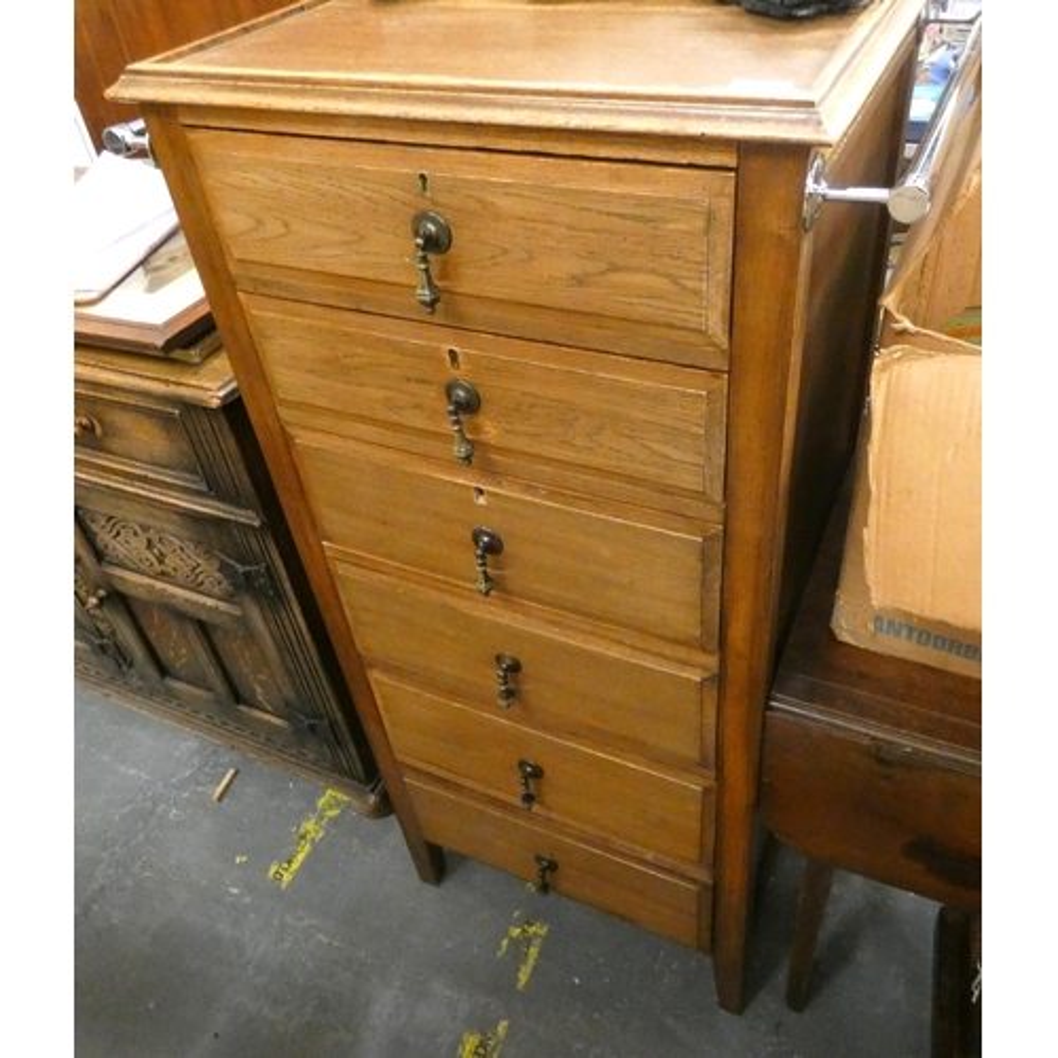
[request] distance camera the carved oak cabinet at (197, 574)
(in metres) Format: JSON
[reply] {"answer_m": 1.986}
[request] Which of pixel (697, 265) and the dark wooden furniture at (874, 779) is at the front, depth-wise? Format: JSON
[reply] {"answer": "pixel (697, 265)"}
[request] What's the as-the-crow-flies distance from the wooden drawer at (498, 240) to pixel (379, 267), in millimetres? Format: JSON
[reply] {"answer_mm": 131}
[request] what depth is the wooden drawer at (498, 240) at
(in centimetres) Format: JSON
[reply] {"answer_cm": 118.2}
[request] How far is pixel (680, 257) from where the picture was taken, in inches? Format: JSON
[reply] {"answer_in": 44.5}
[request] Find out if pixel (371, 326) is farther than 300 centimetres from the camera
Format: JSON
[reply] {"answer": false}
